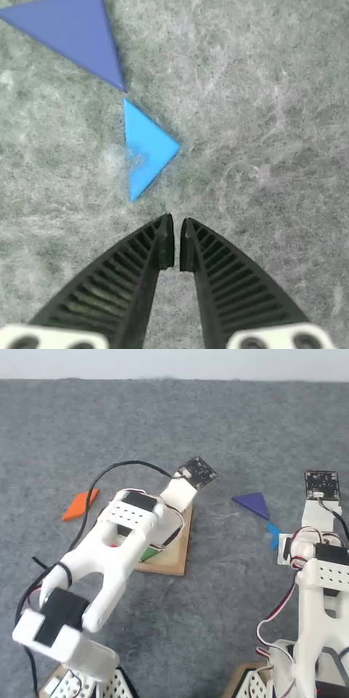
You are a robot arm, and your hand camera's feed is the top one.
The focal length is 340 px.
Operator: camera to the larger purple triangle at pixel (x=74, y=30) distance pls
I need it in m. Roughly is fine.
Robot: Its depth is about 0.16 m.
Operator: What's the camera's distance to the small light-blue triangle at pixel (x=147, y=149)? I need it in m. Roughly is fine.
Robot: Close to 0.16 m.
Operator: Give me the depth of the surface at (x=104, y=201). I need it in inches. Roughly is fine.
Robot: It's 7 in away.
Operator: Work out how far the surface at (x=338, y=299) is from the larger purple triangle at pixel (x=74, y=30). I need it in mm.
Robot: The distance is about 176 mm.
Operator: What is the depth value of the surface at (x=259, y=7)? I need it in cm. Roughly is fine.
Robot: It's roughly 16 cm from the lens.
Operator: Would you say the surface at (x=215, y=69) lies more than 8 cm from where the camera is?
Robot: yes
